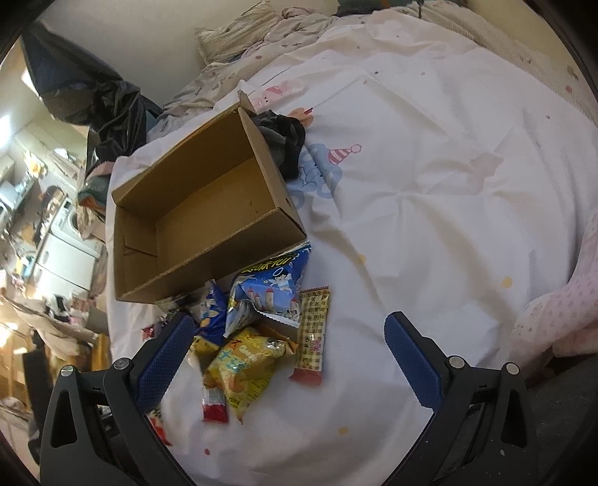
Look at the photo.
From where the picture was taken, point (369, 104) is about 30.8 centimeters away.
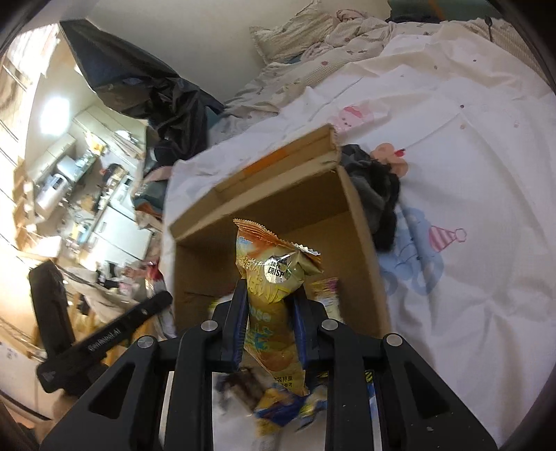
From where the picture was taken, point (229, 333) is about 7.5 centimeters away.
